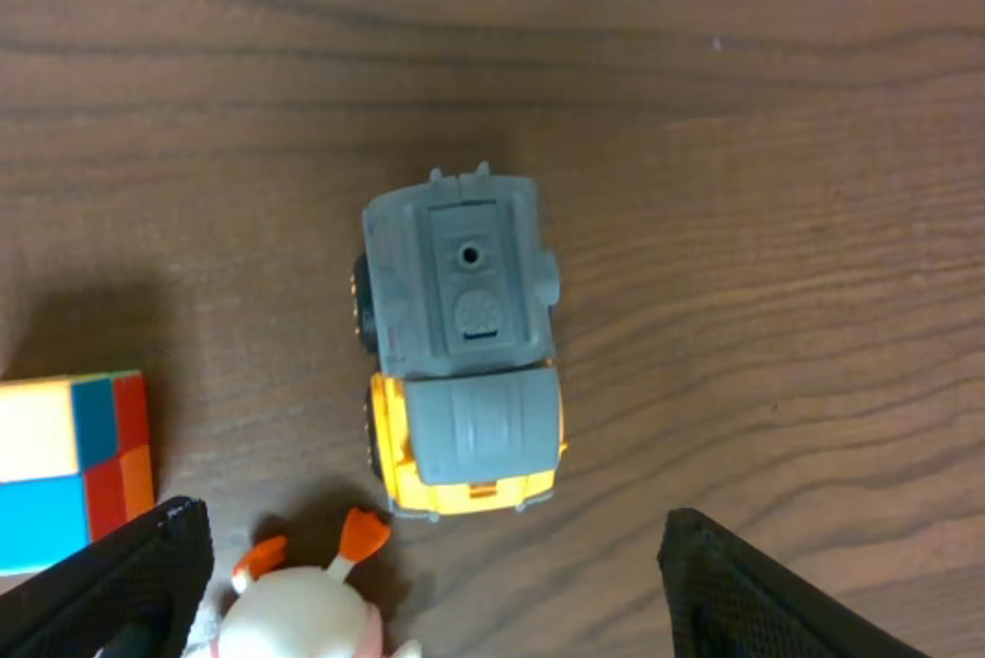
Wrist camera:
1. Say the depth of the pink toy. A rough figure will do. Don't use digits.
Eighteen centimetres.
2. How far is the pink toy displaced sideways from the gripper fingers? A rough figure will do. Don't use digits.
Four centimetres to the left.
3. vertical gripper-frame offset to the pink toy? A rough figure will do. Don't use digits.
Eight centimetres down.
